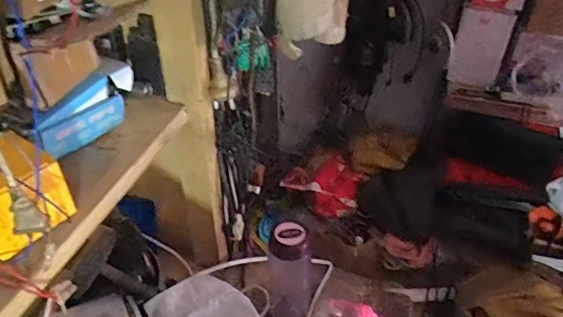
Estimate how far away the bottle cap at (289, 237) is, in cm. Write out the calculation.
Endpoints: (267, 244), (309, 244)
Actual size ≈ 5.8 cm
Apparent size = 309 − 267 = 42 px
Focal length ≈ 460 px
Depth = focal length × actual size ÷ apparent size = 460 × 5.8 ÷ 42 = 63.5 cm
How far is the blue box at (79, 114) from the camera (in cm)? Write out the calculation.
Endpoints: (43, 149), (132, 68)
Actual size ≈ 13.8 cm
Apparent size = √((132 − 43)² + (149 − 68)²) = 120 px
Depth = focal length × actual size ÷ apparent size = 460 × 13.8 ÷ 120 = 52.9 cm
